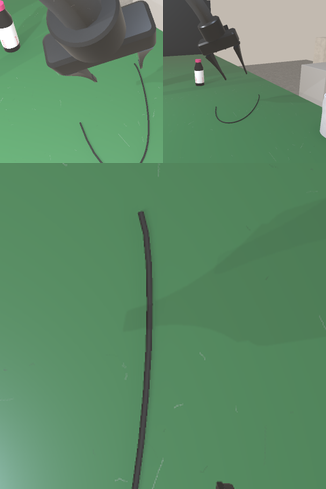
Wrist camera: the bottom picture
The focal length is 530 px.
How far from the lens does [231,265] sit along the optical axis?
333 millimetres

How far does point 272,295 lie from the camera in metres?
0.344

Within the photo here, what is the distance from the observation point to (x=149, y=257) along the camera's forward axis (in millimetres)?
304

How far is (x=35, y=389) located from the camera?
10.59 inches

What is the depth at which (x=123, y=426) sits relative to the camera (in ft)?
0.949

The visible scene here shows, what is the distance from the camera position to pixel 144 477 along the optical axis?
29.1cm

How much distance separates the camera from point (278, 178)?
35.7 centimetres

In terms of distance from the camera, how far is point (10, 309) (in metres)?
0.267

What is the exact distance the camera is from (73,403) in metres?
0.278
